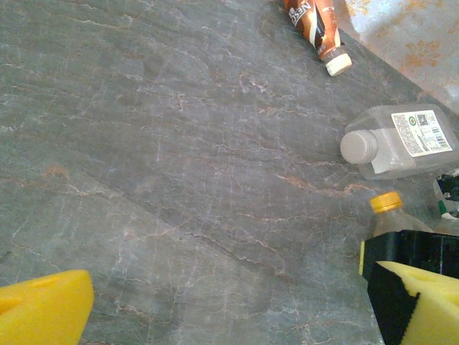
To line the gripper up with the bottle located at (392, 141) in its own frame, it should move 0.19 m right and 0.04 m down.
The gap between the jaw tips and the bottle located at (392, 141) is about 0.31 m.
